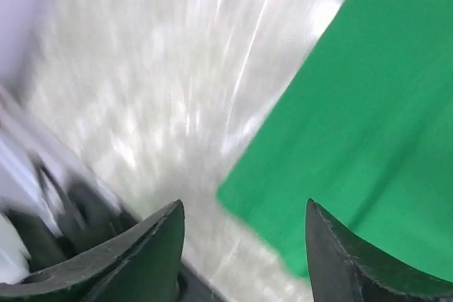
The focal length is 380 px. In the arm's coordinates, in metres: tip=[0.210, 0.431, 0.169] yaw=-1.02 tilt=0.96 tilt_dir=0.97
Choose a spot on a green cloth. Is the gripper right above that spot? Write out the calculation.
Green cloth: at (413, 124)
Spot straight below the gripper: (354, 183)
Error right in the picture ≈ 0.041 m
Error up in the picture ≈ 0.044 m
Picture right, in the arm's axes = (cos(yaw), sin(yaw)) = (cos(-1.02), sin(-1.02)) = (0.523, -0.852)
Picture up, in the arm's axes = (-sin(yaw), cos(yaw)) = (0.852, 0.523)
Move = error right × picture right + error up × picture up = 0.041 × (0.523, -0.852) + 0.044 × (0.852, 0.523) = (0.059, -0.012) m
New position = tip + move = (0.210, 0.431) + (0.059, -0.012) = (0.269, 0.419) m
Distance to move = √(0.059² + (-0.012)²) = 0.060 m
Lined up (within 0.02 m)? 0.060 ≥ 0.02, so no
